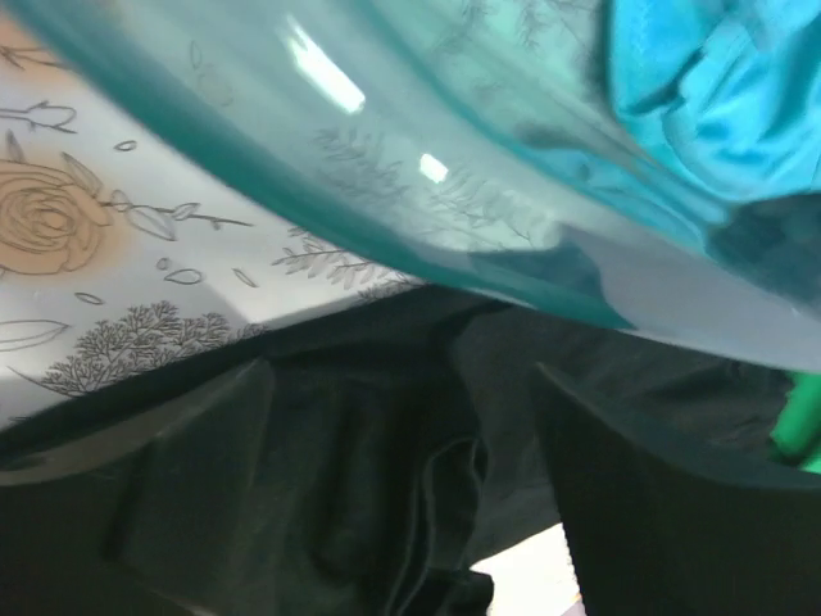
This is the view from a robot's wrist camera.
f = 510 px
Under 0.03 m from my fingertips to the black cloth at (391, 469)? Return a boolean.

False

